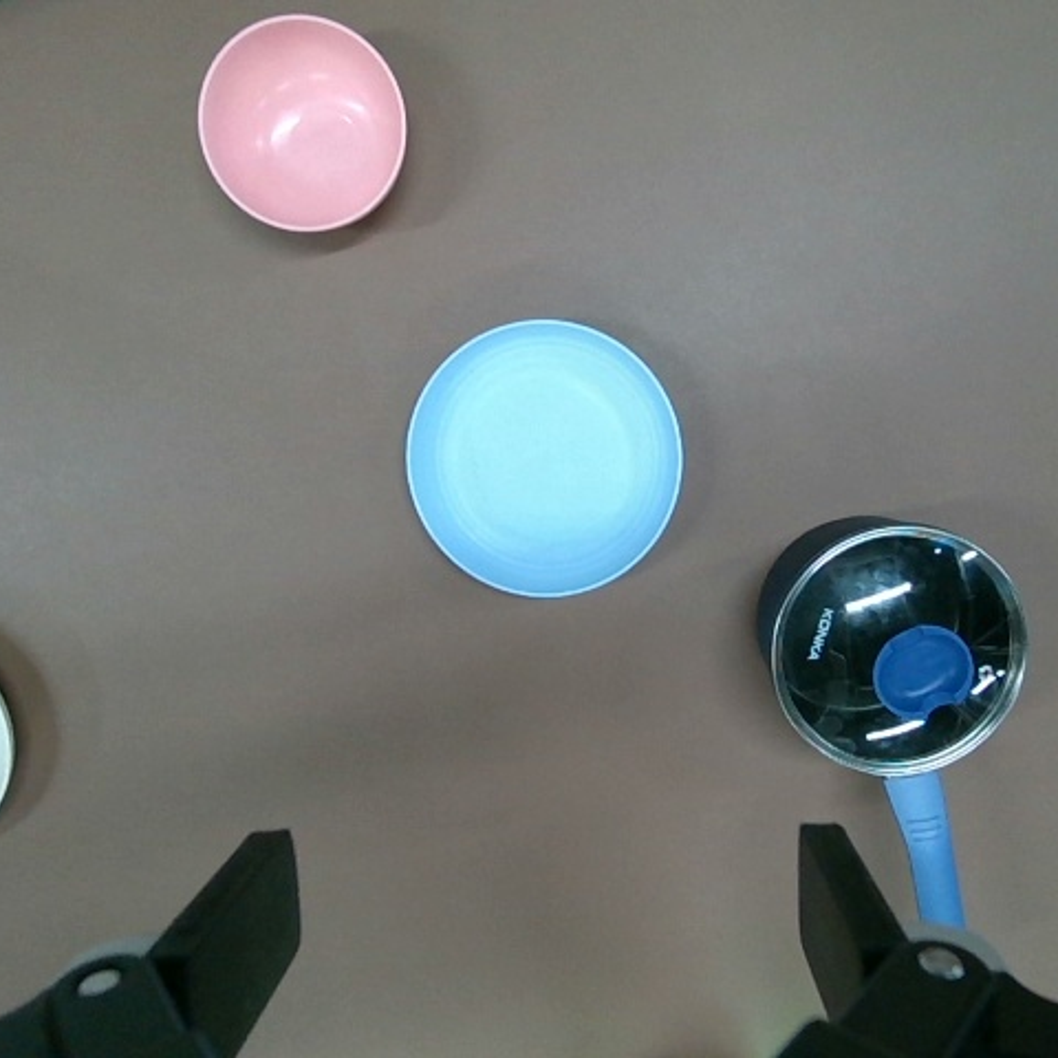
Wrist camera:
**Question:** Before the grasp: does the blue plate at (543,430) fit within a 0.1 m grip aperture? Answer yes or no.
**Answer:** no

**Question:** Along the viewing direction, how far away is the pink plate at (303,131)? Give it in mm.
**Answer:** 591

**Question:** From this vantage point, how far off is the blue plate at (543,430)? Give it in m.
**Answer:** 0.630

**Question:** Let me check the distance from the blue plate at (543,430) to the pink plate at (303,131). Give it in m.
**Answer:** 0.266

